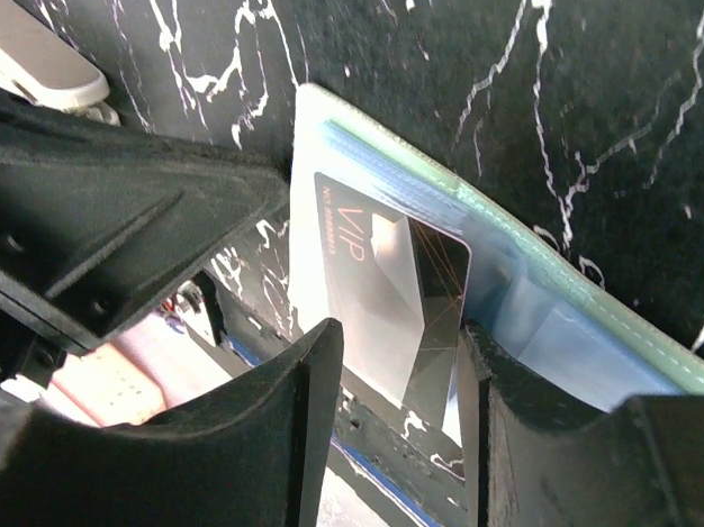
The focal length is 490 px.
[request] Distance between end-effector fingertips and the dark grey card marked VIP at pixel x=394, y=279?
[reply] 1.7 centimeters
